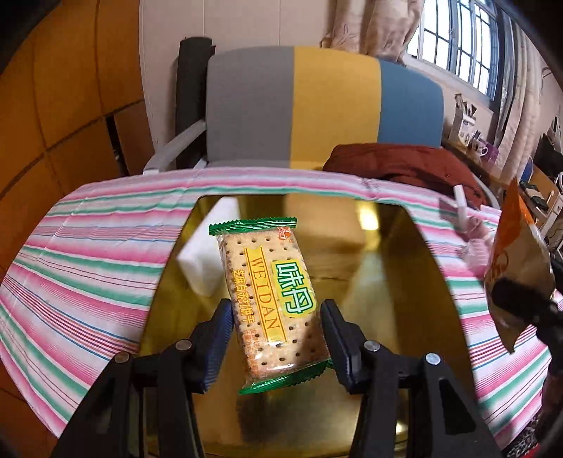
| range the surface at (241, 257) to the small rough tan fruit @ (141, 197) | not in the image |
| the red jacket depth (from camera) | 42.2 cm |
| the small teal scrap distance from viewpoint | not in this picture |
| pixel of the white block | (204, 267) |
